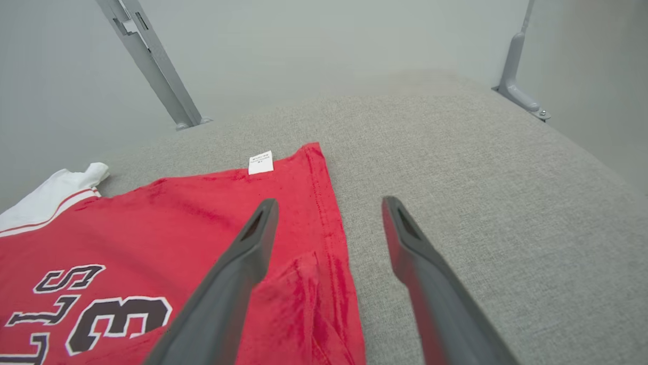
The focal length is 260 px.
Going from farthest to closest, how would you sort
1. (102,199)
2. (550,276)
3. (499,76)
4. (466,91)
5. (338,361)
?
(499,76) → (466,91) → (102,199) → (550,276) → (338,361)

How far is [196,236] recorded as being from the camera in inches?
9.23

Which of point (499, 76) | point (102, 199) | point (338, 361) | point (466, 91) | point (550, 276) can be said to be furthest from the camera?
point (499, 76)

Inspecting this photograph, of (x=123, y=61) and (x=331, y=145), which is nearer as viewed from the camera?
(x=331, y=145)

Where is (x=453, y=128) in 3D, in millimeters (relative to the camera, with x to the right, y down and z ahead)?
(147, -61, 300)

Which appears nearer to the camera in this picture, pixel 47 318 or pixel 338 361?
pixel 338 361

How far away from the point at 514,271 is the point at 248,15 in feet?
2.178

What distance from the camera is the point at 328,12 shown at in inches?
24.10

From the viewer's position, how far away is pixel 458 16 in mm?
687

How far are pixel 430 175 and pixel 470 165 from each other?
0.136 ft

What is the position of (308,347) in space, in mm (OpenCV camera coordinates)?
(-9, 94, 147)

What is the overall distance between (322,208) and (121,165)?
31.4 centimetres

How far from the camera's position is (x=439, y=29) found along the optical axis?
698 mm

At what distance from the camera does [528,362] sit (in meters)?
0.143

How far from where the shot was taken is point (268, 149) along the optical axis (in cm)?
31.7

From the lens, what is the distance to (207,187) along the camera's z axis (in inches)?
10.83

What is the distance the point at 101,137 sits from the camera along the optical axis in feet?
2.263

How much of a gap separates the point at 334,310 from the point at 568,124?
1.179m

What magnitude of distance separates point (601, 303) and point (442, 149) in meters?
0.170

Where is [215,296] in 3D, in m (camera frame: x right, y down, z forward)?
(-0.027, 0.028, 0.064)

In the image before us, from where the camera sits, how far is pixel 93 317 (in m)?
0.194

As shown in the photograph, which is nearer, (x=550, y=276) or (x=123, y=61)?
(x=550, y=276)

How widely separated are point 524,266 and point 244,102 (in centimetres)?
69.3
